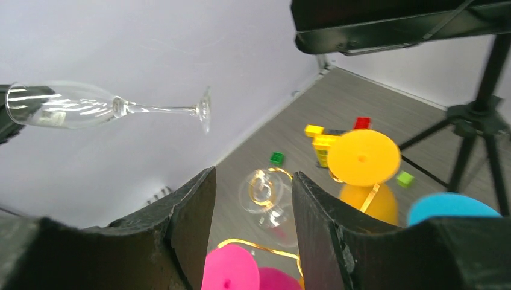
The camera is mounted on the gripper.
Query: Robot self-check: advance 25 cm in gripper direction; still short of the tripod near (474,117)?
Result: Nope
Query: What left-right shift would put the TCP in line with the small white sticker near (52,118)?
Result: Left 9.5 in
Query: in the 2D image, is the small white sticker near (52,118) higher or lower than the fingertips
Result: Higher
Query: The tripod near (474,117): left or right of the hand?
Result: Right
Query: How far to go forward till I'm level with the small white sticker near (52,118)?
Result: ~5.4 in
